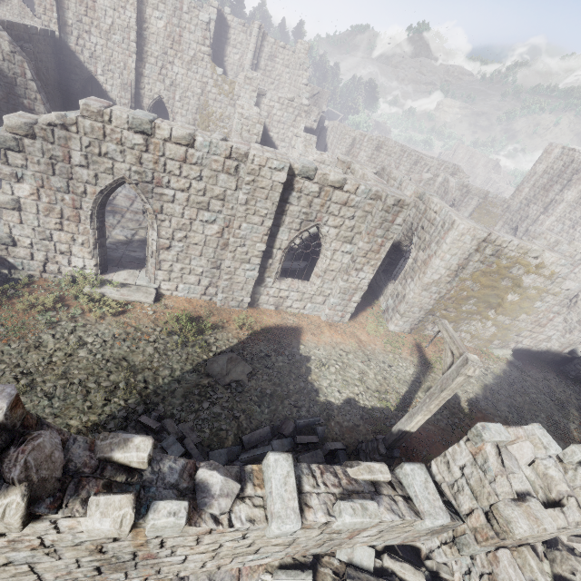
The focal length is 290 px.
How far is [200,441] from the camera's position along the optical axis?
770 centimetres

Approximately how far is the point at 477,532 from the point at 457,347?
3220 mm

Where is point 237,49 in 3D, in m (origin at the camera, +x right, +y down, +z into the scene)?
(-5.52, -25.03, 30.17)

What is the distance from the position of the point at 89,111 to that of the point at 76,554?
9808mm

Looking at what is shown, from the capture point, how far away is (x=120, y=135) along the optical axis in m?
8.53

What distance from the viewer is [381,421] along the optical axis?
10.1 metres

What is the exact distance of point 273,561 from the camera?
477 cm

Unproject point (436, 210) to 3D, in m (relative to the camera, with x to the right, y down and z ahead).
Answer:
(7.03, -3.88, 14.02)

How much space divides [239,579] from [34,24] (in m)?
31.3

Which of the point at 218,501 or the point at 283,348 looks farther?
the point at 283,348

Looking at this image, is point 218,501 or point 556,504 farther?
point 556,504

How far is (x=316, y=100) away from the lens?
44.7 metres

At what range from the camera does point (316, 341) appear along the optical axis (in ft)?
41.2

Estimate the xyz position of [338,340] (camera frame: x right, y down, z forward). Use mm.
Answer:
(2143, 2266, 13062)

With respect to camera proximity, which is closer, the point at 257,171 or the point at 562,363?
the point at 257,171

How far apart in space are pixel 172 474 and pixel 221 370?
20.4 ft

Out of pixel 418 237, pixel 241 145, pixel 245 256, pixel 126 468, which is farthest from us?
pixel 418 237

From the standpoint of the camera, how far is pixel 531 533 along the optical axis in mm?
4062

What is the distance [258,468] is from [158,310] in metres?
8.80

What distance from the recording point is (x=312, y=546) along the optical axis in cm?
438

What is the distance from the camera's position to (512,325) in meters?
15.6

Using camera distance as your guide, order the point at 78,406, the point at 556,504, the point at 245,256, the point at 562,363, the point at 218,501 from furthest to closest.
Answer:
1. the point at 562,363
2. the point at 245,256
3. the point at 78,406
4. the point at 556,504
5. the point at 218,501

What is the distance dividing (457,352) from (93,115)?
443 inches
